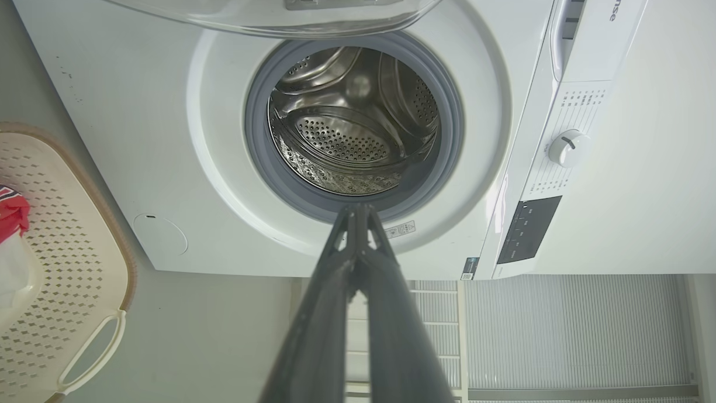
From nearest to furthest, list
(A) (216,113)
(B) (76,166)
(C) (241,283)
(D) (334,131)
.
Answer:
(B) (76,166)
(A) (216,113)
(D) (334,131)
(C) (241,283)

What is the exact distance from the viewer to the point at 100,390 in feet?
1.76

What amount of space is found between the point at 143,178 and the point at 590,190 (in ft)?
2.65

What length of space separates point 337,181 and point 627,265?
688 millimetres

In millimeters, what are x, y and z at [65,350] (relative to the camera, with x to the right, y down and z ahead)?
(-388, 198, 363)

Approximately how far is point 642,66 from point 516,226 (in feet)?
1.01

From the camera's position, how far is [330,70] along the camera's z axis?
0.75m

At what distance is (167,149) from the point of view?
46.6 centimetres

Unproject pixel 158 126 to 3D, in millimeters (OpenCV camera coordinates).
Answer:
(-314, -119, 444)

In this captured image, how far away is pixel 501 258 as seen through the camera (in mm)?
575

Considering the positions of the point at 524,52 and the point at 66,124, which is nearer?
the point at 524,52

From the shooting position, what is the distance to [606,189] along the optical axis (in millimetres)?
506

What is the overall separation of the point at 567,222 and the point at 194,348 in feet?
3.33

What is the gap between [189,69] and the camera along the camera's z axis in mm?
394

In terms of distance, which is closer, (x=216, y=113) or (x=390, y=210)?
(x=216, y=113)

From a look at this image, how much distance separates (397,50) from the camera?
383 mm

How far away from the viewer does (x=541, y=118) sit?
1.354ft

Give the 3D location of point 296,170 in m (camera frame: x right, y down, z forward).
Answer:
(-0.118, -0.059, 0.546)

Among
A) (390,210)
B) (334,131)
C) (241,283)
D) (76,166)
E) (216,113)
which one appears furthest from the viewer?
(241,283)

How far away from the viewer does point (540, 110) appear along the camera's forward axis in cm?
40.7

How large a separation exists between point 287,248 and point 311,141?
1.301 ft

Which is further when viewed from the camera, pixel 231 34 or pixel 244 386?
pixel 244 386

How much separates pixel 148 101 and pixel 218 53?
0.14 m
